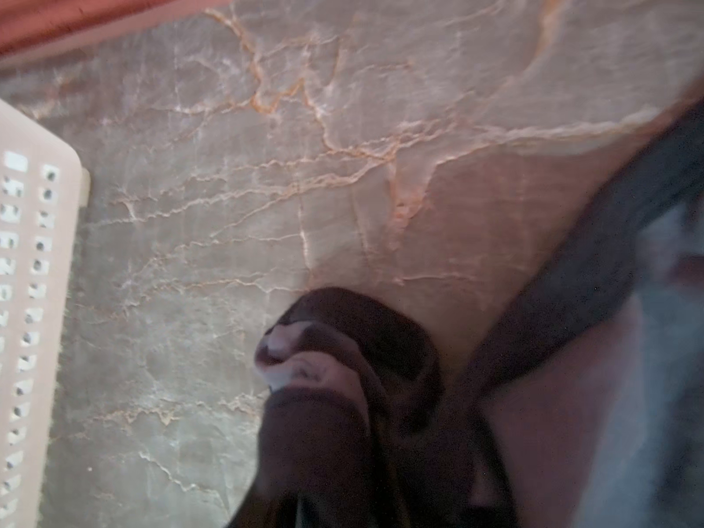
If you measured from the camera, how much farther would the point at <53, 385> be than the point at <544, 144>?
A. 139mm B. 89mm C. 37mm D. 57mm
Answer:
D
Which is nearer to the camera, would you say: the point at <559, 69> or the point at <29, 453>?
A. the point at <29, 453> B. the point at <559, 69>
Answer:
B
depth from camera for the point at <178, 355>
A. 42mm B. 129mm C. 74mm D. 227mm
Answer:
B
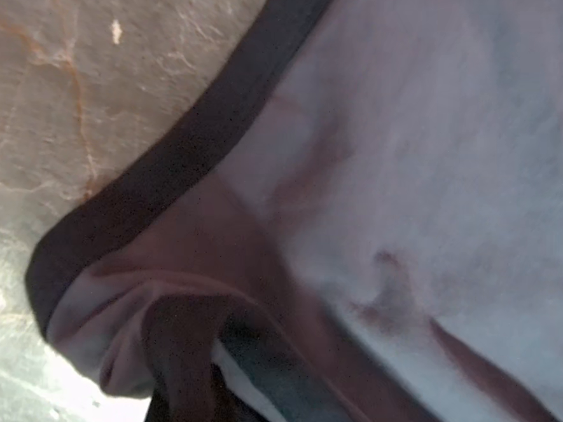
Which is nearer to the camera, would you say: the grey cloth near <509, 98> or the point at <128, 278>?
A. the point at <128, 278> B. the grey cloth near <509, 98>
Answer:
A
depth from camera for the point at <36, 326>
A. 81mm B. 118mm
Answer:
B
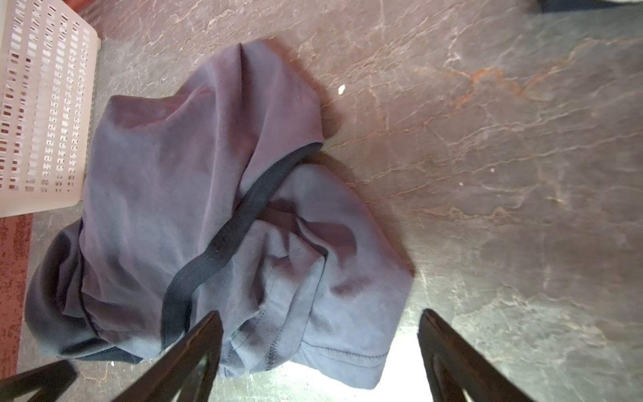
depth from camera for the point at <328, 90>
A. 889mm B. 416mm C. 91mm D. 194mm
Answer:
D
